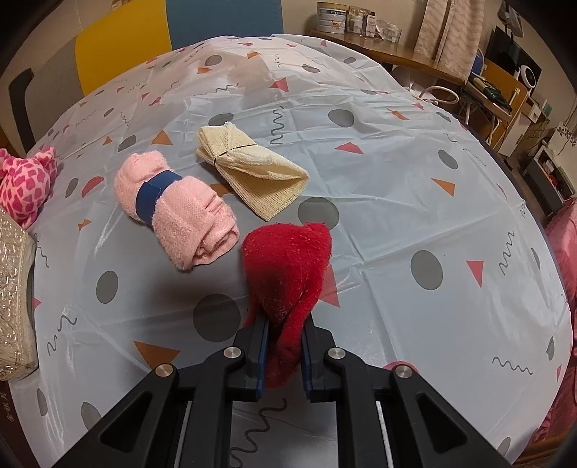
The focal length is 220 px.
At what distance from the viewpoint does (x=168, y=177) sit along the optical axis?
0.445 feet

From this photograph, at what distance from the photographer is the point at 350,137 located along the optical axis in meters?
0.20

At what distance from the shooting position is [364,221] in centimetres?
15.7

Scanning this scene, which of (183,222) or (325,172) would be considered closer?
(183,222)

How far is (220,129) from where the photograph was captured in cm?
17.0

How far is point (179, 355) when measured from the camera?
11.6cm

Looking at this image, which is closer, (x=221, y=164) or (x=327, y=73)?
(x=221, y=164)

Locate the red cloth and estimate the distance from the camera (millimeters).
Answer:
[288, 266], 99 millimeters

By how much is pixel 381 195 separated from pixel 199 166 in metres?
0.16

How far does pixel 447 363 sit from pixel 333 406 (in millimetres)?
85

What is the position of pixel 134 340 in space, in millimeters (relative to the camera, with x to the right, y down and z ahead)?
(-103, 61, 118)

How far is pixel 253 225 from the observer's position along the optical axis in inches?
6.13

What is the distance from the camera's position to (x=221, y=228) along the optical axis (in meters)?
0.13

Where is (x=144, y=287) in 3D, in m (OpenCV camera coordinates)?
(-0.100, 0.026, 0.136)

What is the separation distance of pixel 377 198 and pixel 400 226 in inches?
1.20

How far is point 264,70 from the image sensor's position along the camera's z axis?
0.754ft

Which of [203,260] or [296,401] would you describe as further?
[203,260]

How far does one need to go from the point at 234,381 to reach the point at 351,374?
0.04m
